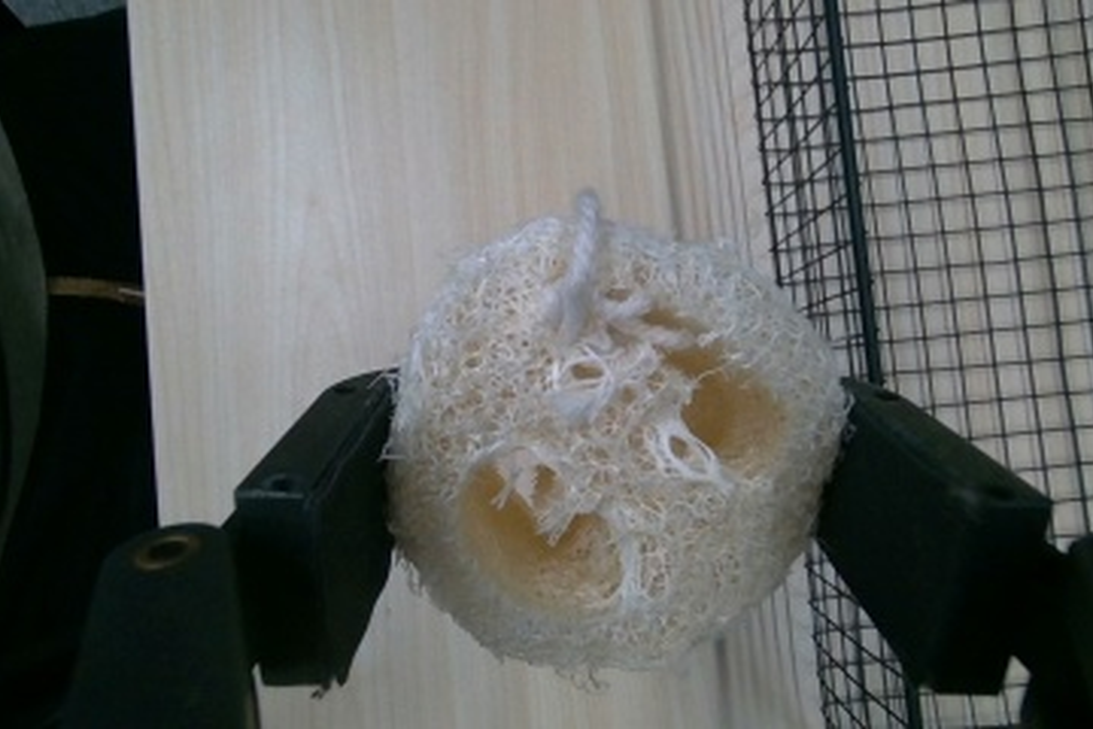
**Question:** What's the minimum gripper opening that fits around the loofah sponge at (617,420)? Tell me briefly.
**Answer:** A grasp on the loofah sponge at (617,420) requires a jaw opening of about 5.0 centimeters.

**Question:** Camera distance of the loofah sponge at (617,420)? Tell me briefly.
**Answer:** The loofah sponge at (617,420) appears at a camera distance of 6.9 centimeters.

